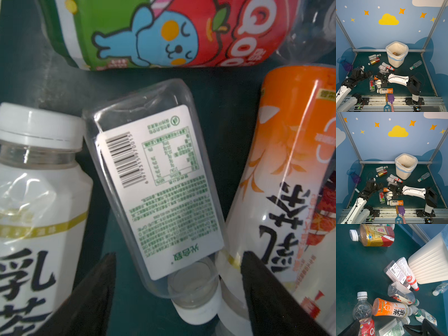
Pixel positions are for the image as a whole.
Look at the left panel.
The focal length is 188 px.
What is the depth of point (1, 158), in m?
0.093
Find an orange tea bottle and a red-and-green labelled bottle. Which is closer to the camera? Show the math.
Orange tea bottle: at (298, 160), depth ≈ 11.6 cm
Red-and-green labelled bottle: at (181, 32), depth ≈ 8.9 cm
Depths: 8.9 < 11.6
Answer: red-and-green labelled bottle
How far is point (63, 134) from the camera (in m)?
0.097
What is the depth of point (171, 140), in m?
0.110
